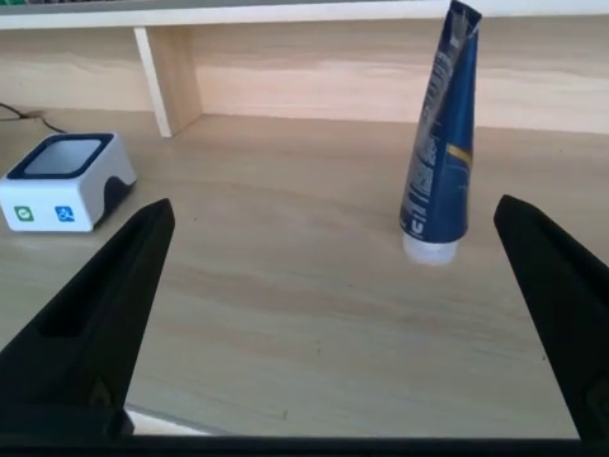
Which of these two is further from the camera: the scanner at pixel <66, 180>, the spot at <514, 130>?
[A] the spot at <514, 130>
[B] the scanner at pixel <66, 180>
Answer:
A
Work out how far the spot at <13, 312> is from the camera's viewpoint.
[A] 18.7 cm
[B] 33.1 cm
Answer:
B
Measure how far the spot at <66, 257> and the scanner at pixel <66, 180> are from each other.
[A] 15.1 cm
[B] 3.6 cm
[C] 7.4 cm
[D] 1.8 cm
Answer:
C
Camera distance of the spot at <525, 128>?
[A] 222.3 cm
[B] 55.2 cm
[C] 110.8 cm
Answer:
B
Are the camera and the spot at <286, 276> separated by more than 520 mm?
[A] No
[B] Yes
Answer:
A
